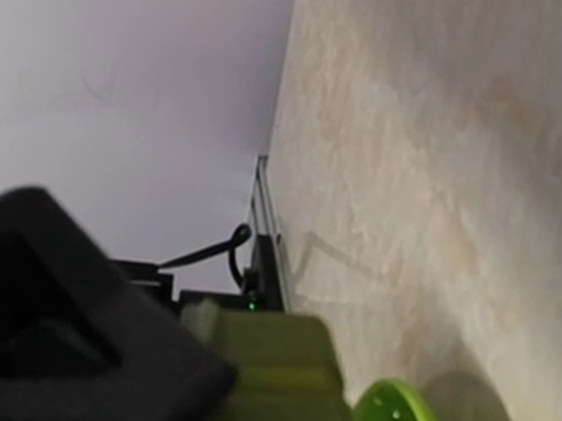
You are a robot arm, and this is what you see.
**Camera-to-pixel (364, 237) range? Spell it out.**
Forty centimetres.

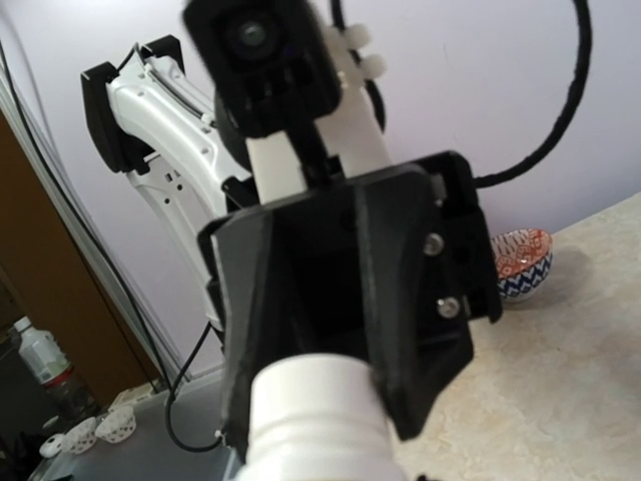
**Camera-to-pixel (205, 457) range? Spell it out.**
Sixty centimetres.

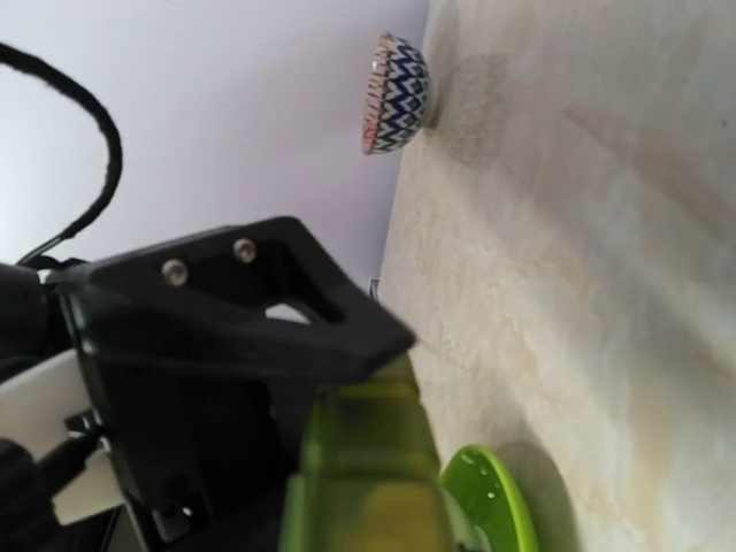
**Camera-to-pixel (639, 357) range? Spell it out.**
Eighteen centimetres.

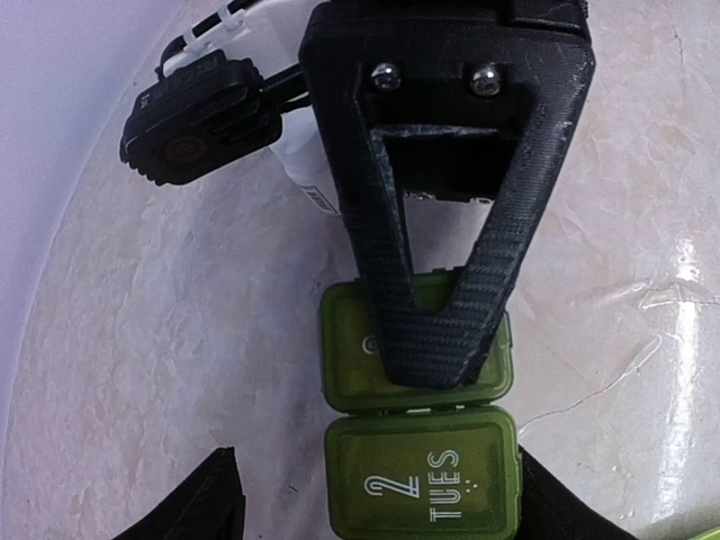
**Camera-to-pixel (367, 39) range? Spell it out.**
Eight centimetres.

